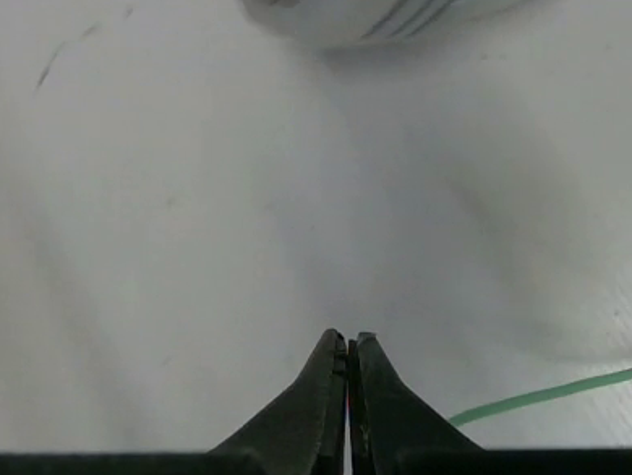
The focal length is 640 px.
Which is further off, the point at 474,334 or the point at 15,31? Use a full sentence.
Comparing how far the point at 474,334 and the point at 15,31 are from the camera, the farther is the point at 15,31.
Estimate how far from the lens the point at 496,409 is. (in m) Use a full sentence.
Measured from the camera, the point at 496,409 is 0.222 m away.
Distance between the point at 474,334 and the point at 320,65 please
(in m) Use a full sentence.
Measured in 3D, the distance from the point at 474,334 to the point at 320,65 is 0.122 m.
checking depth order, the point at 524,334 or the point at 324,80 nearer the camera? Use a full sentence.
In the comparison between the point at 524,334 and the point at 324,80, the closer to the camera is the point at 524,334.
